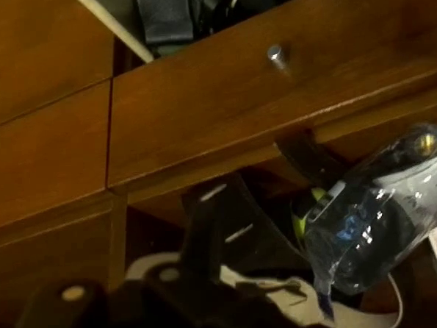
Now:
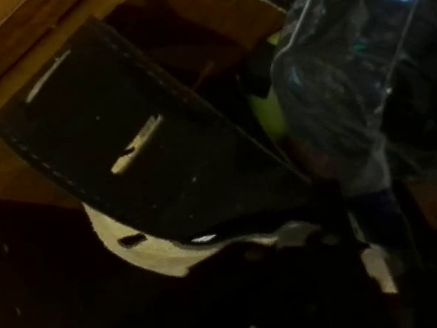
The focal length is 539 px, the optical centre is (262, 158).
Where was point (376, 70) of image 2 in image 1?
[341, 246]
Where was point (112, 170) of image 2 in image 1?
[226, 240]
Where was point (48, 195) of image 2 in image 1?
[176, 222]
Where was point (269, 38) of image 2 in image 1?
[312, 189]
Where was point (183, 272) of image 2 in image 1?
[232, 285]
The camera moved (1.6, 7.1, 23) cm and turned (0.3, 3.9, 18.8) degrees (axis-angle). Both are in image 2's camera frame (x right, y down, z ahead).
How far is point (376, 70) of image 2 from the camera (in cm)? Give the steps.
Same point in image 1: (341, 246)
Lens distortion: small
With the camera's turn undone = (341, 246) rotated by (-0.3, -3.9, -18.8) degrees = (329, 224)
Shift in y = 224 − 70 = 154 px
Pixels from centre = 224 − 158 = 66 px
Depth = (focal length × move down − pixels from centre × move ahead) / shift = (539 × 7.1 − 66 × 23) / 154 = (3826.9 − 1518) / 154 = 2308.9 / 154 = 15.0 cm
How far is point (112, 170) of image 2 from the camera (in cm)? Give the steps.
Same point in image 1: (226, 240)
Lens distortion: small
With the camera's turn undone = (226, 240) rotated by (-0.3, -3.9, -18.8) degrees = (219, 257)
Shift in x = 219 − 112 = 107 px
Pixels from centre = 219 − 262 = -43 px
Depth = (focal length × move right − pixels from centre × move ahead) / shift = (539 × 1.6 − (-43) × 23) / 107 = (862.4 − (-989)) / 107 = 1851.4 / 107 = 17.3 cm
